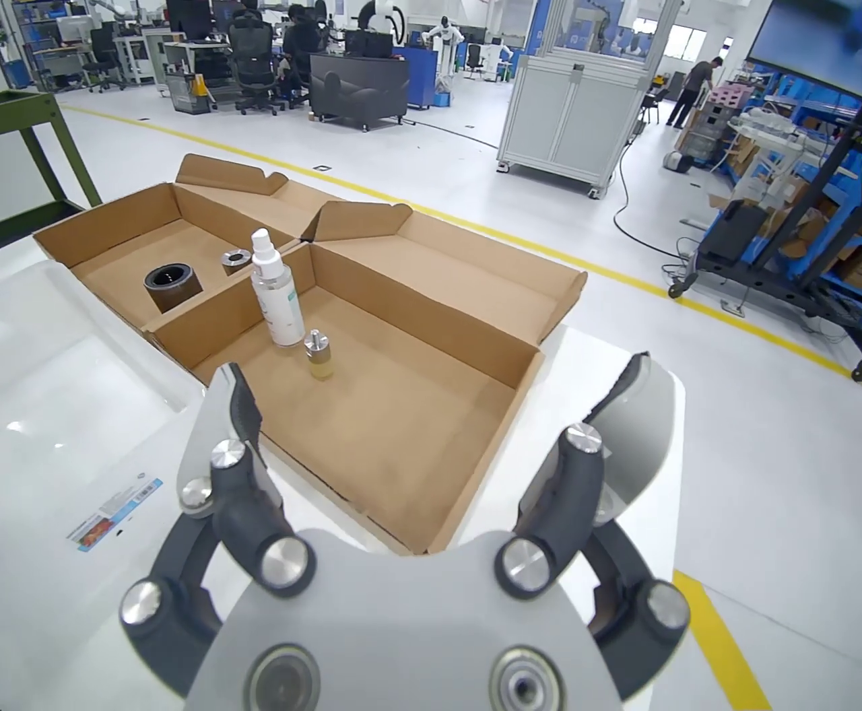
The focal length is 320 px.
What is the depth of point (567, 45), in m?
2.348
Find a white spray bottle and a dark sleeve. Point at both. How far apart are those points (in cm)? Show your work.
White spray bottle: at (273, 296), depth ≈ 33.5 cm
Dark sleeve: at (173, 286), depth ≈ 34.6 cm
Offset in the image plane ≈ 11.8 cm
Depth offset = 34.6 - 33.5 = 1.1 cm
Total distance = √(offset in the image plane² + depth offset²) = √(11.8² + 1.1²) = 11.9 cm
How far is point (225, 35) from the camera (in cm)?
346.9
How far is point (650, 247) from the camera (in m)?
2.074
